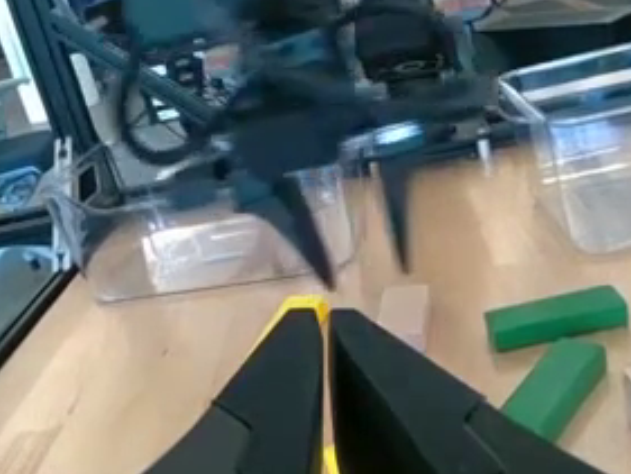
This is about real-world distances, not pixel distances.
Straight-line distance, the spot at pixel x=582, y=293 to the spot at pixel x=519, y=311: 0.037m.
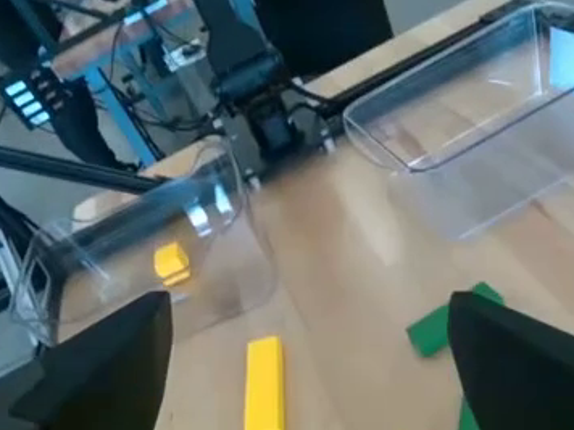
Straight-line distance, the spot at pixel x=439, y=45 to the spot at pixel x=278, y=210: 0.333m.
